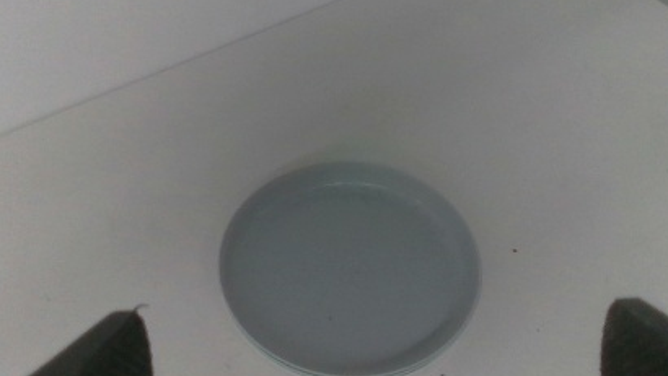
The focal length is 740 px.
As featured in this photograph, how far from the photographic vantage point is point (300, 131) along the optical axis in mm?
674

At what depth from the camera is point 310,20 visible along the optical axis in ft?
2.575

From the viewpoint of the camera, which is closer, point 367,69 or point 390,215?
point 390,215

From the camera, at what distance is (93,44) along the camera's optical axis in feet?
2.097

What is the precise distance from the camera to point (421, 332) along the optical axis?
52.2cm

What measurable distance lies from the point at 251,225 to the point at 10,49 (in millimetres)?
239

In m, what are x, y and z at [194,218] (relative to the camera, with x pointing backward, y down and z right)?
(-0.601, 0.025, -0.113)

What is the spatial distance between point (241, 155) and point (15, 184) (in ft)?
0.611

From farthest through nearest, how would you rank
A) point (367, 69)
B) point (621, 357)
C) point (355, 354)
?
1. point (367, 69)
2. point (355, 354)
3. point (621, 357)

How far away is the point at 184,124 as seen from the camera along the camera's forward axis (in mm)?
675

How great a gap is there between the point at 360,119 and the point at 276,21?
155 mm

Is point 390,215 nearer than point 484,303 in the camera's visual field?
No

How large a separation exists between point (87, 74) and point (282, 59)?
0.189 meters

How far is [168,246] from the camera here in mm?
580

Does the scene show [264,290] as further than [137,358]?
Yes

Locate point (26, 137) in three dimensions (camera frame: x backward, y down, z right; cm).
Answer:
(-65.6, -4.5, -26.9)

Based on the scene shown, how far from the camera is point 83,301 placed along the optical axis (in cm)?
54.4

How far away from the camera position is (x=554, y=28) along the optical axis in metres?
0.765

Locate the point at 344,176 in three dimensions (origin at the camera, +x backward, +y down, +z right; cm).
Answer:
(-61.3, -1.0, 0.9)

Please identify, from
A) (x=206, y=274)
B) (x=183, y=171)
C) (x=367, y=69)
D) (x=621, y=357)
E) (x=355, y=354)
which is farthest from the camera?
(x=367, y=69)

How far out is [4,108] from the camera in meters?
0.630

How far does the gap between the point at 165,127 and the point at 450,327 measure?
1.047 feet

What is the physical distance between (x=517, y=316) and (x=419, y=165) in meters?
0.167
